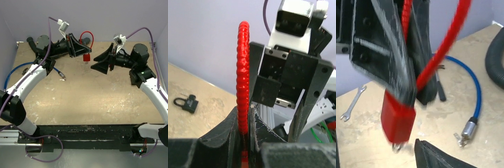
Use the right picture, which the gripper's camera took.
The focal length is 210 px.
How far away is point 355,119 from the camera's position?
67.6cm

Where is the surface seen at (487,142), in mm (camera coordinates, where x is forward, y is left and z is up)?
(524, -156, -140)

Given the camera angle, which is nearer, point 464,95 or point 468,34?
point 464,95

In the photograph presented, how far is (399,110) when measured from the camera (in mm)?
144

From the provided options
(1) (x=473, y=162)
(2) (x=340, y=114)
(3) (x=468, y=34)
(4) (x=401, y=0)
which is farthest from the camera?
(3) (x=468, y=34)

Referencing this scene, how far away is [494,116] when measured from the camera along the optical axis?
577 millimetres

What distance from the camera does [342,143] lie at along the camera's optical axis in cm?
61.3

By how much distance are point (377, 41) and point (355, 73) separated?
0.679 meters

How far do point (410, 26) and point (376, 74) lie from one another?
4.6cm

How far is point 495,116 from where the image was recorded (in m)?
0.576

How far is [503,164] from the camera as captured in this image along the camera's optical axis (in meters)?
0.481

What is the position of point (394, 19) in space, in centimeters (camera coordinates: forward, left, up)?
(13.9, 1.7, 4.3)

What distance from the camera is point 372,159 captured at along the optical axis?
0.550 m

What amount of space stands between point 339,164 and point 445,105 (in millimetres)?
356

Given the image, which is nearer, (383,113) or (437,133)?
(383,113)

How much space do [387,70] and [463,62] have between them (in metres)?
0.640

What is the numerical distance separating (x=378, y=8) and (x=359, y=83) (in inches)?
28.52

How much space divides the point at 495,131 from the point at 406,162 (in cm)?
22.9

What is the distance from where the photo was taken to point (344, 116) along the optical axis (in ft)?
2.283

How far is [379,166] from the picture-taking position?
0.531m

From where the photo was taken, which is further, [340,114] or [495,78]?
[340,114]

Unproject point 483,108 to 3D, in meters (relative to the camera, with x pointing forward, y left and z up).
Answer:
(0.601, -0.167, -0.067)

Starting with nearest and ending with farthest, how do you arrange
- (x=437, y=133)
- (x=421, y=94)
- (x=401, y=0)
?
(x=421, y=94) < (x=401, y=0) < (x=437, y=133)
